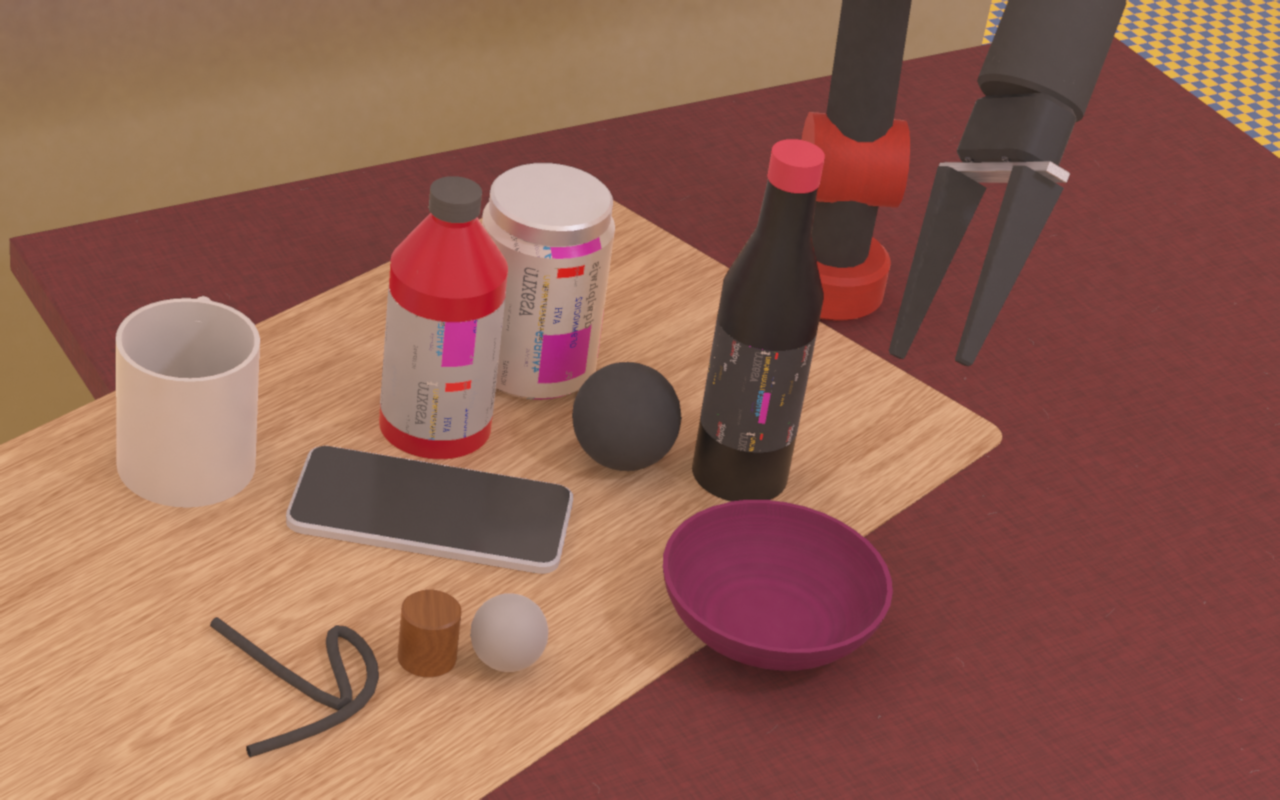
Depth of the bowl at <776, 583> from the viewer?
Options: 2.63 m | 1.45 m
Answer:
1.45 m
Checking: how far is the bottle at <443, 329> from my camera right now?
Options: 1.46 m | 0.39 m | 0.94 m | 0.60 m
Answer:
1.46 m
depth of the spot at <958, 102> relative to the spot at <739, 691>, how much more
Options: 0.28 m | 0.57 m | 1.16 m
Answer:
0.57 m
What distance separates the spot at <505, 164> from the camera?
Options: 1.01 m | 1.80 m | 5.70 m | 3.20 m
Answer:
1.80 m
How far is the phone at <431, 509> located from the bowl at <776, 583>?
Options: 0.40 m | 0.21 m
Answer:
0.21 m
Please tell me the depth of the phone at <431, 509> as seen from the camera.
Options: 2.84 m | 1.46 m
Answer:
1.46 m
